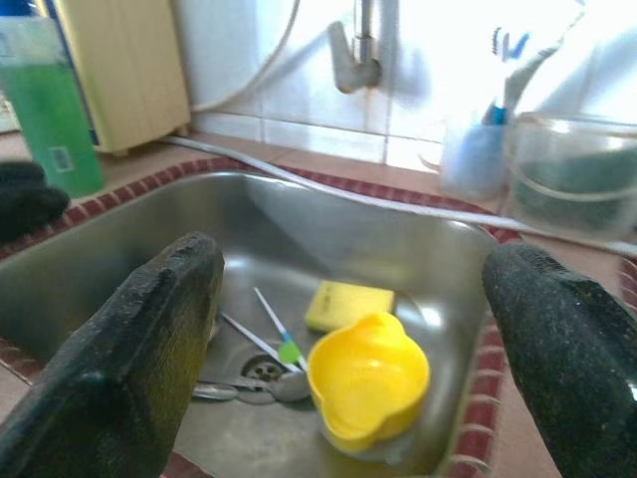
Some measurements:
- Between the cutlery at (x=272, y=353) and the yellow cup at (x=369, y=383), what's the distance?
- 127 mm
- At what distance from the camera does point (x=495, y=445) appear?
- 185 mm
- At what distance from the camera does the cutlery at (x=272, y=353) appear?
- 435 mm
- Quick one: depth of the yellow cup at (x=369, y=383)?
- 352 mm
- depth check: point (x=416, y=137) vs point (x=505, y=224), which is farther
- Point (x=416, y=137)
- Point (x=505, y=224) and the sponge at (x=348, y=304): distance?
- 189 mm
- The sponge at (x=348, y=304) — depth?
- 458 mm
